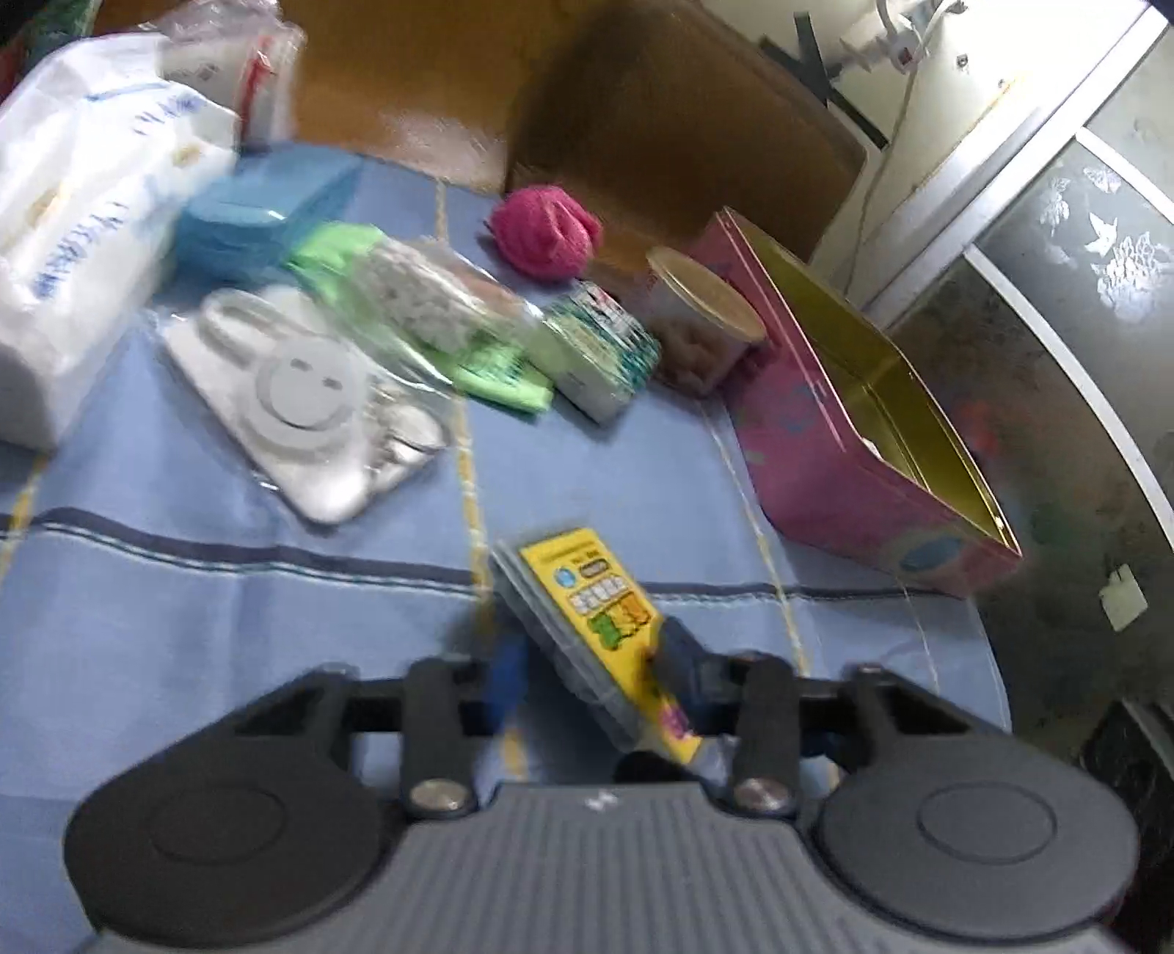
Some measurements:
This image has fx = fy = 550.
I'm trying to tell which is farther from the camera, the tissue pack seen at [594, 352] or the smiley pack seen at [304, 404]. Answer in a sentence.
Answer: Of the tissue pack seen at [594, 352] and the smiley pack seen at [304, 404], the more distant from the viewpoint is the tissue pack.
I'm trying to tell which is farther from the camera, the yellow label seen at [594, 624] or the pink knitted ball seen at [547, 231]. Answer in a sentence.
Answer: Of the yellow label seen at [594, 624] and the pink knitted ball seen at [547, 231], the more distant from the viewpoint is the pink knitted ball.
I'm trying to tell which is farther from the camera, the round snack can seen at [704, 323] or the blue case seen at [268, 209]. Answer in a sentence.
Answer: Of the round snack can seen at [704, 323] and the blue case seen at [268, 209], the more distant from the viewpoint is the round snack can.
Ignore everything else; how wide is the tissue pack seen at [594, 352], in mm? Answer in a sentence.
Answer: The real width of the tissue pack seen at [594, 352] is roughly 59 mm.
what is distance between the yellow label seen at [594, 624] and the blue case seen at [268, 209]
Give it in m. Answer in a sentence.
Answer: In the real scene, the yellow label seen at [594, 624] and the blue case seen at [268, 209] are separated by 0.194 m, point to point.
